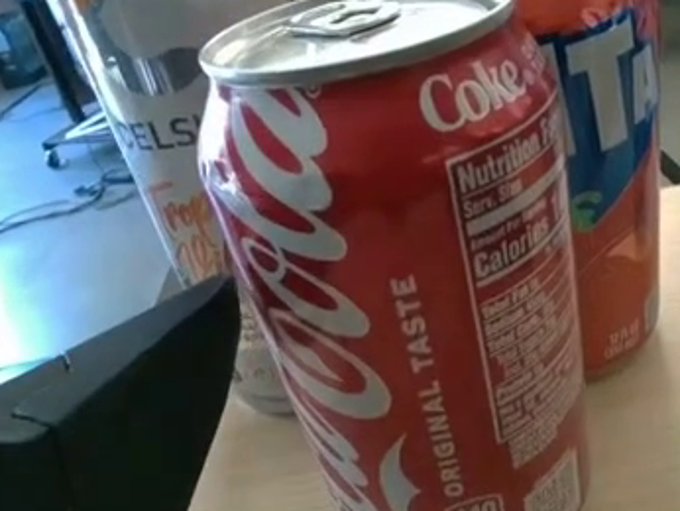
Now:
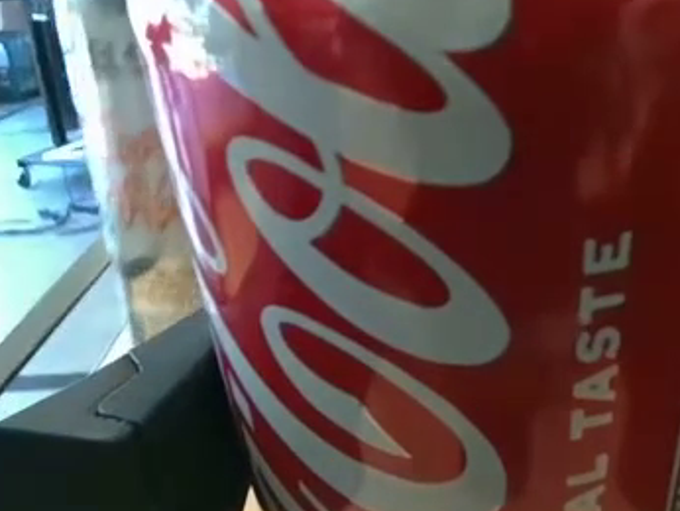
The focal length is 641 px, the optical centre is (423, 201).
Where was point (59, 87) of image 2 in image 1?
[65, 63]
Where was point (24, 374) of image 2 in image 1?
hidden
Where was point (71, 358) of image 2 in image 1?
hidden
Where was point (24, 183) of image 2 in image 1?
[54, 164]
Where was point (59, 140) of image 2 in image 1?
[77, 117]
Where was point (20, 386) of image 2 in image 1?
hidden
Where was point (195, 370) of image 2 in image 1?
on the gripper
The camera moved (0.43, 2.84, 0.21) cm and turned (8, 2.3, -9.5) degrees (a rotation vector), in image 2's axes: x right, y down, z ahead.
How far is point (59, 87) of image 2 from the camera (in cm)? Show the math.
In image 1: (65, 63)
Lens distortion: small
Corrected for the turn = (65, 63) rotated by (-8, -2.3, 9.5) degrees = (61, 93)
Parallax in y = 93 - 87 = 6 px, too small to triangulate
Depth by eye ≈ 350.2 cm
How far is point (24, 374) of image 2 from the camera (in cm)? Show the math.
In image 1: hidden, so can't triangulate
Depth by eye ≈ 14.8 cm
